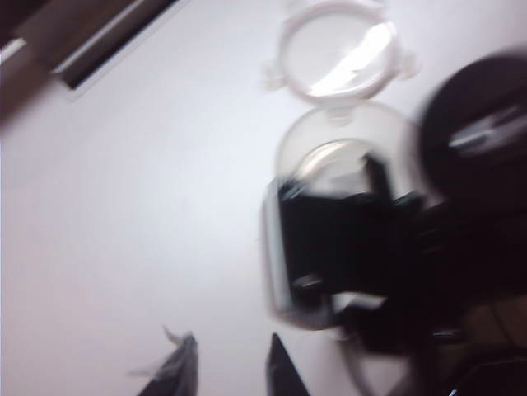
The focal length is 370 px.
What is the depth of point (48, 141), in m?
0.530
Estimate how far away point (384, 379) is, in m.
0.375
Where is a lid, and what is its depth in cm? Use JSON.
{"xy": [341, 54], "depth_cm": 50.5}
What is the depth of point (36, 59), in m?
0.580
